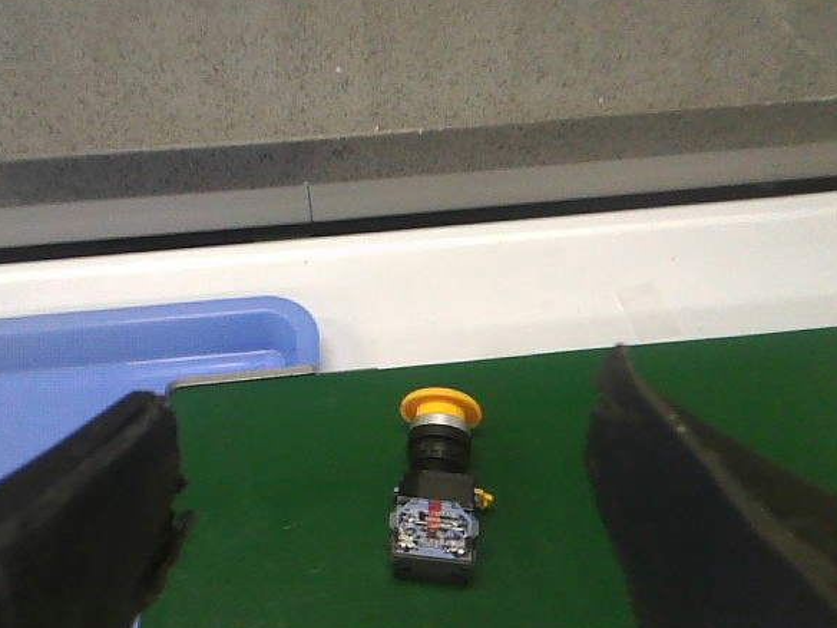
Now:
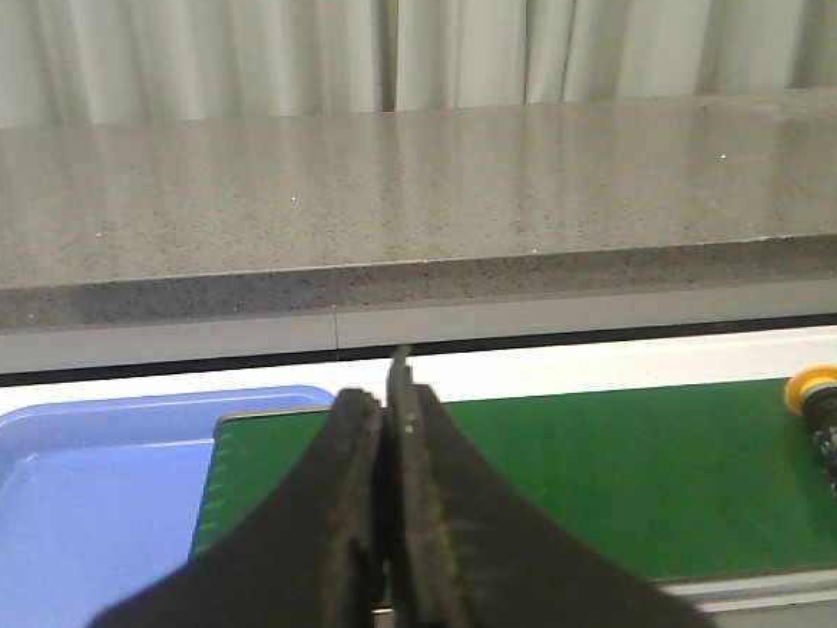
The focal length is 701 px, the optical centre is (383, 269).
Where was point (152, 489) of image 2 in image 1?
hidden
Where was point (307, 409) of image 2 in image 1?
[278, 370]
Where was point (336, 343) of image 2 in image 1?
[308, 217]
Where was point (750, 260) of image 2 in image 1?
[822, 121]
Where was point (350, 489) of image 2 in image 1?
on the gripper
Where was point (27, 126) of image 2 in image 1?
out of view
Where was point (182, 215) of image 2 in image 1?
[104, 36]
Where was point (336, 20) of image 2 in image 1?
out of view
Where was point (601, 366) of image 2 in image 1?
[621, 249]
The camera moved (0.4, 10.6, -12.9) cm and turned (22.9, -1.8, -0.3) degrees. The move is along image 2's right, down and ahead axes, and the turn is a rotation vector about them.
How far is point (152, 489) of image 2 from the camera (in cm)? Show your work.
In image 1: hidden, so can't triangulate
Depth by eye ≈ 49.4 cm
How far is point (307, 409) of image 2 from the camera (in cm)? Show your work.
In image 1: (278, 370)
Lens distortion: small
With the camera's turn undone = (278, 370) rotated by (-22.9, 1.8, 0.3) degrees = (285, 690)
Parallax in y = 690 − 409 = 281 px
Pixels from centre = 690 − 269 = 421 px
Depth = (focal length × move down − pixels from centre × move ahead) ÷ parallax = (701 × 10.6 − 421 × (-12.9)) ÷ 281 = (7430.6 − (-5430.9)) ÷ 281 = 12861.5 ÷ 281 = 45.8 cm
